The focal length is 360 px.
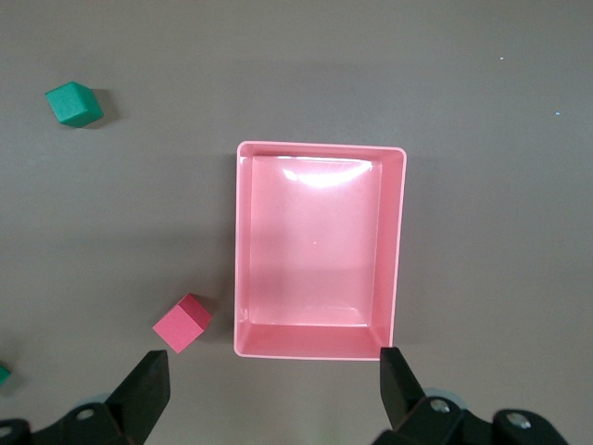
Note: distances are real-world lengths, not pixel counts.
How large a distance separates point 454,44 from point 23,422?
68.1cm

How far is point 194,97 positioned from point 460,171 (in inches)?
18.30

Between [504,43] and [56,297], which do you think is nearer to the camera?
[504,43]

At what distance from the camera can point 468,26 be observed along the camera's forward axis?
578 millimetres

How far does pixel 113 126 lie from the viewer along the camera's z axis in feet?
1.95

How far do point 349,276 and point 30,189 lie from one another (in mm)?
568

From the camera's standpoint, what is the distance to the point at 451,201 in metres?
0.62

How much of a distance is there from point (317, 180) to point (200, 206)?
20.4cm

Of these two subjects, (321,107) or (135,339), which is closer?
(321,107)

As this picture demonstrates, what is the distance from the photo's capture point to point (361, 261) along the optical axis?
626 millimetres

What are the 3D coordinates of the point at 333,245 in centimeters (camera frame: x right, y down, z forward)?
(5.9, 3.7, 62.2)

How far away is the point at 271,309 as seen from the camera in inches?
25.07

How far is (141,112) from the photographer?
591 millimetres

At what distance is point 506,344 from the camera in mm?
651

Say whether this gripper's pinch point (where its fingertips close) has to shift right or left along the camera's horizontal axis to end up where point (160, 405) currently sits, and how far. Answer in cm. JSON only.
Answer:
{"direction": "left", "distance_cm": 4.3}

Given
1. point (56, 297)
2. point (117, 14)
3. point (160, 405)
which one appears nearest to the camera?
point (160, 405)

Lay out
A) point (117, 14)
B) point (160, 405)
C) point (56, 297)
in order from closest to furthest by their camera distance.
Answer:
point (160, 405) < point (117, 14) < point (56, 297)

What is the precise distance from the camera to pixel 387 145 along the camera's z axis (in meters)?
0.60

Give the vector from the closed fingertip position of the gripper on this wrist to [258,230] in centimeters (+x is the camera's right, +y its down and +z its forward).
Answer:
(-5.9, -4.9, 45.4)

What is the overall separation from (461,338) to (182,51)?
694mm

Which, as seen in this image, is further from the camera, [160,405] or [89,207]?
[89,207]

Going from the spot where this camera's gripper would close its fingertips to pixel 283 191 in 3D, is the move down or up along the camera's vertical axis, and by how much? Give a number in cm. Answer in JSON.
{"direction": "up", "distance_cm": 11.5}

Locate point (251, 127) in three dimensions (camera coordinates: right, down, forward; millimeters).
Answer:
(-79, -161, 597)

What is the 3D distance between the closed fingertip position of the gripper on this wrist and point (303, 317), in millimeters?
488

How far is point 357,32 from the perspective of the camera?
1.897 feet

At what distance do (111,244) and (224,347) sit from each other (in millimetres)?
269

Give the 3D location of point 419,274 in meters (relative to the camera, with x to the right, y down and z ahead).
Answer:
(0.213, 0.090, 0.633)
